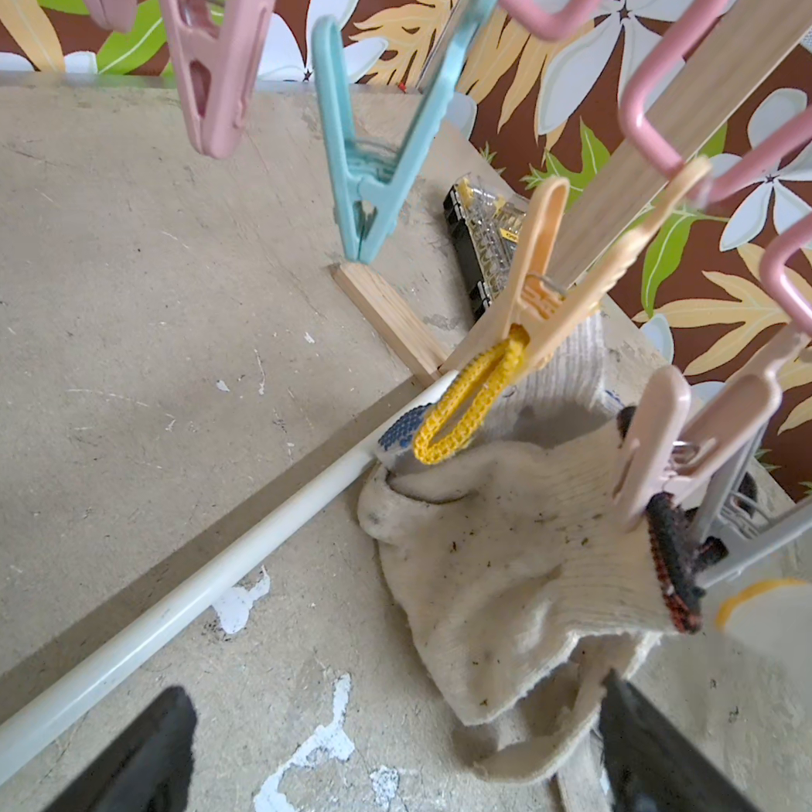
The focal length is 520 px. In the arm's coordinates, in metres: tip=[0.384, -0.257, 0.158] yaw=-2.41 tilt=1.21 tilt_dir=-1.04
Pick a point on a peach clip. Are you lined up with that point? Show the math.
Peach clip: pixel (591, 292)
Going straight down, the gripper lands at: (224, 796)
Gap right in the picture ≈ 0.037 m
Gap up in the picture ≈ 0.092 m
Picture right, in the arm's axes = (cos(yaw), sin(yaw)) = (cos(-2.41), sin(-2.41)) = (-0.744, -0.668)
Picture up, in the arm's axes = (-sin(yaw), cos(yaw)) = (0.668, -0.744)
Move = gap right × picture right + gap up × picture up = 0.037 × (-0.744, -0.668) + 0.092 × (0.668, -0.744) = (0.034, -0.093) m
Target = tip + move = (0.384, -0.257) + (0.034, -0.093) = (0.418, -0.350) m
Length of the move = √(0.034² + (-0.093)²) = 0.099 m
Lined up (within 0.02 m)? 0.099 ≥ 0.02, so no
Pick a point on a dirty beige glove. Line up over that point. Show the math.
Dirty beige glove: pixel (512, 541)
Going straight down, the gripper lands at: (224, 796)
Gap right in the picture ≈ 0.081 m
Gap up in the picture ≈ 0.079 m
Picture right, in the arm's axes = (cos(yaw), sin(yaw)) = (cos(-2.41), sin(-2.41)) = (-0.744, -0.668)
Picture up, in the arm's axes = (-sin(yaw), cos(yaw)) = (0.668, -0.744)
Move = gap right × picture right + gap up × picture up = 0.081 × (-0.744, -0.668) + 0.079 × (0.668, -0.744) = (-0.007, -0.113) m
Target = tip + move = (0.384, -0.257) + (-0.007, -0.113) = (0.377, -0.370) m
Length of the move = √((-0.007)² + (-0.113)²) = 0.113 m
Lined up before moving (within 0.02 m)? 0.113 ≥ 0.02, so no
